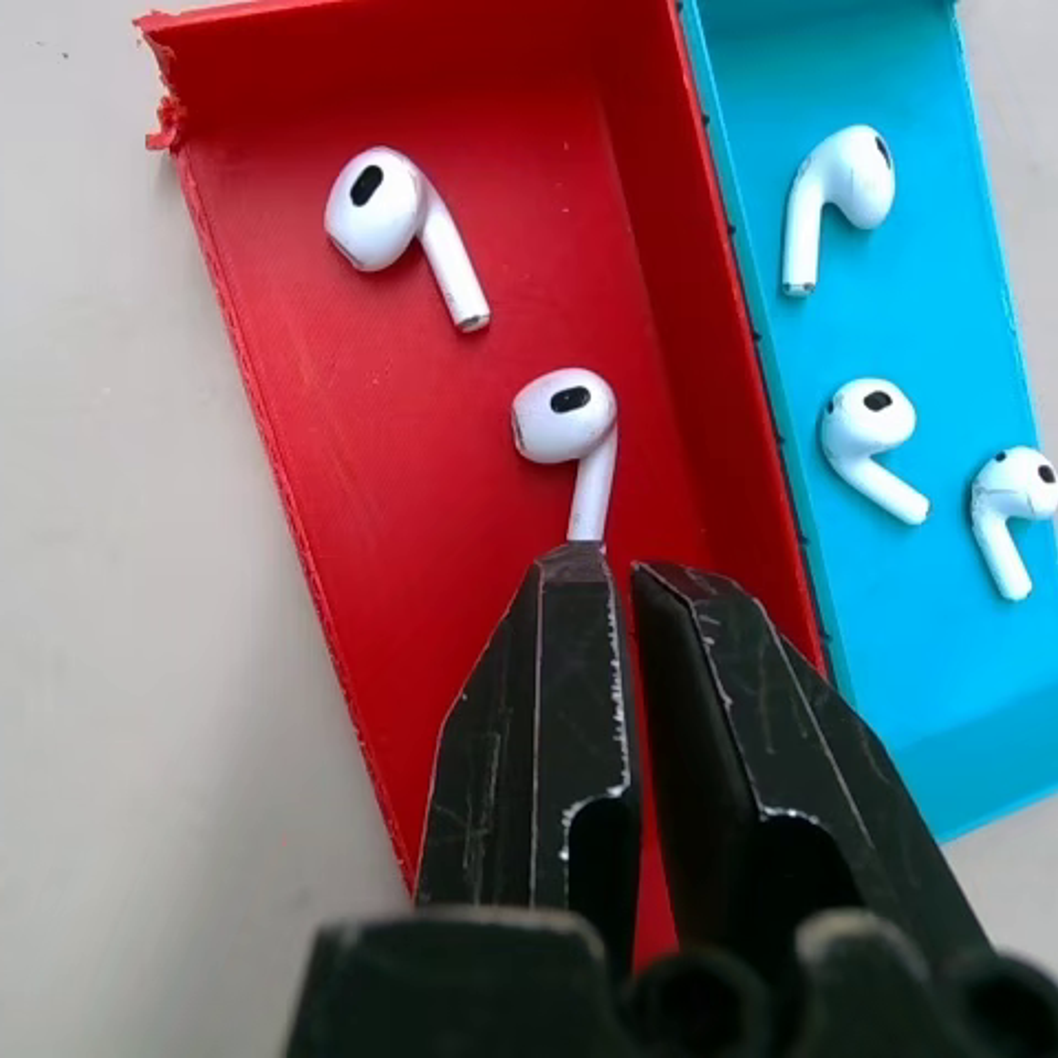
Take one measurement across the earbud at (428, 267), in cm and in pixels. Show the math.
Real size ≈ 3.1 cm
Edge pixels: (344, 169), (479, 326)
Size in the image = √((479 - 344)² + (326 - 169)²) = 207 px
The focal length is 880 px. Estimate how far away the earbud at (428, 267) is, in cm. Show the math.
Distance from the camera = focal length · real size / size in the image = 880 · 3.1 / 207 = 13.2 cm
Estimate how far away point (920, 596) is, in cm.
17.4
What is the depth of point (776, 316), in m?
0.161
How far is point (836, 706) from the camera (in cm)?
7.0
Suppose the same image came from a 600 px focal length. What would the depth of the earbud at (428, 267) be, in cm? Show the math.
Distance from the camera = focal length · real size / size in the image = 600 · 3.1 / 207 = 9.0 cm
